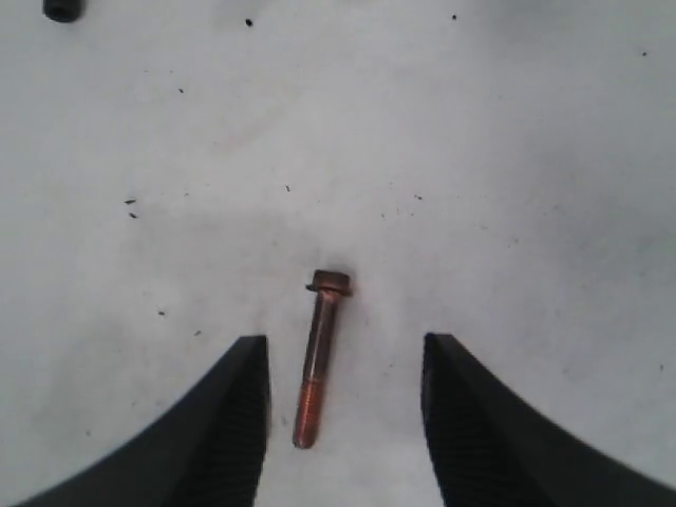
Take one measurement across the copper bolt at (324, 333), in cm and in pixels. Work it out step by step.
Actual span ≈ 7.3 cm
Edges: (314, 443), (330, 271)
Span in the image = √((330 − 314)² + (443 − 271)²) = 173 px
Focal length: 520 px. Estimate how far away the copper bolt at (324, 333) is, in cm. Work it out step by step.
Distance from the camera = focal length × actual span ÷ span in the image = 520 × 7.3 ÷ 173 = 21.9 cm
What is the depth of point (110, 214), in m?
0.28
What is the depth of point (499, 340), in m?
0.21
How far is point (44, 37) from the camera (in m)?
0.33
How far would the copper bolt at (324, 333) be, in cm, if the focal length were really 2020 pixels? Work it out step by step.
Distance from the camera = focal length × actual span ÷ span in the image = 2020 × 7.3 ÷ 173 = 85.2 cm
